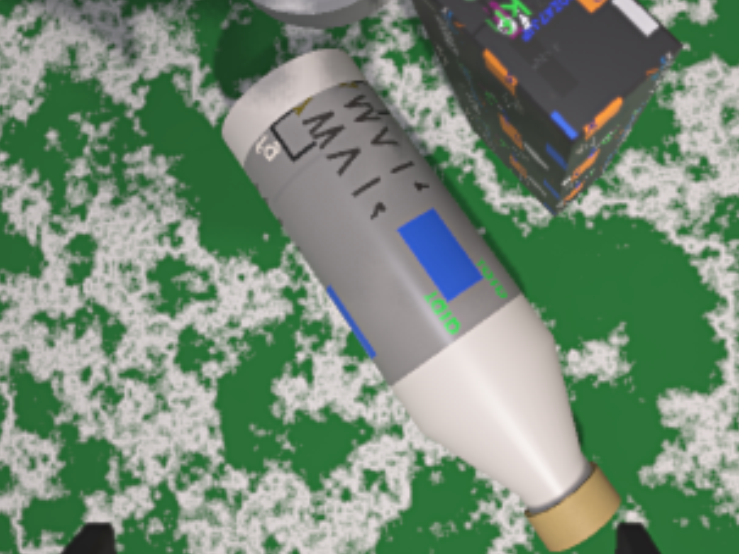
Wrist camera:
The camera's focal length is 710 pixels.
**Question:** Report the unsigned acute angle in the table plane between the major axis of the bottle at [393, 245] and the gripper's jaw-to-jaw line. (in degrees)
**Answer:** 55

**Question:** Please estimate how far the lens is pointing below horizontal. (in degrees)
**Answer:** 76

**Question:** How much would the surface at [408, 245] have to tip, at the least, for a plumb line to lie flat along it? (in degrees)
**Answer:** 72

